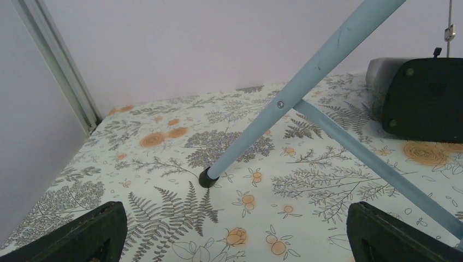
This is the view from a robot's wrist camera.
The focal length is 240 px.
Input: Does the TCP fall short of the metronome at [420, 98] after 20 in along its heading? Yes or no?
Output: No.
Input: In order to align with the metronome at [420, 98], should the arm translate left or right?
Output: right
